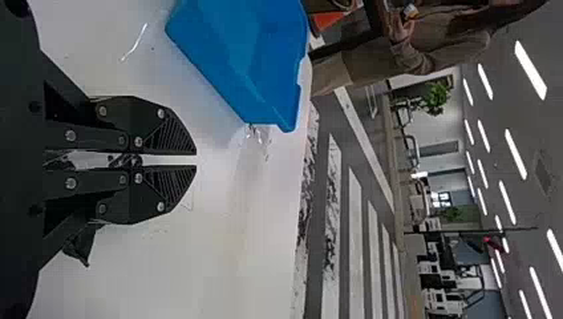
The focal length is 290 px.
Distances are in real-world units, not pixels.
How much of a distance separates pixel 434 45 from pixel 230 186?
1223mm

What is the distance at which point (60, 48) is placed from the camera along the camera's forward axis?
0.23m

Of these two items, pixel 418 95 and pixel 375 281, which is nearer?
pixel 375 281

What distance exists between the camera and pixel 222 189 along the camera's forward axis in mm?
392

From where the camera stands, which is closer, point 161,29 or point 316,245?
point 161,29

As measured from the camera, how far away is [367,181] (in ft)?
15.70

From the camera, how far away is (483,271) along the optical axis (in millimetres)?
7009

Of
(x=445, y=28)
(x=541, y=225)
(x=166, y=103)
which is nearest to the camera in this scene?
(x=166, y=103)

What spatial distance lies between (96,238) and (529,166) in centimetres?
638.3

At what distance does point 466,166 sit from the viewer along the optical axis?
727.3 centimetres

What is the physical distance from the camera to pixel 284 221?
1.748 ft

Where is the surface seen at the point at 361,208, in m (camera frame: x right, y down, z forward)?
(1.106, 0.720, 4.176)

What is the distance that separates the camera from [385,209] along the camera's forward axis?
583.8 cm

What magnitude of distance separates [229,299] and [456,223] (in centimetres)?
832.0

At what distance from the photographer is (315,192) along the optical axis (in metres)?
2.75

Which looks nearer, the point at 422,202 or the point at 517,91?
the point at 517,91

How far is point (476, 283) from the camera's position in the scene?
7.02 m

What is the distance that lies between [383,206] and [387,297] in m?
1.70

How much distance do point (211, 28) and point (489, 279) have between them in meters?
8.82

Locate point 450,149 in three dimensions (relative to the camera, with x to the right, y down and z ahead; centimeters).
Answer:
(427.2, -22.8, 740.7)

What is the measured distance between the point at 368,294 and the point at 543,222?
342.9 centimetres

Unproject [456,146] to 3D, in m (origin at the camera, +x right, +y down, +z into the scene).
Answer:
(4.376, -0.294, 7.348)

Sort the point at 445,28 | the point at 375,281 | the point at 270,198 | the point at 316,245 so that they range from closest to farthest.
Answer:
the point at 270,198 → the point at 445,28 → the point at 316,245 → the point at 375,281
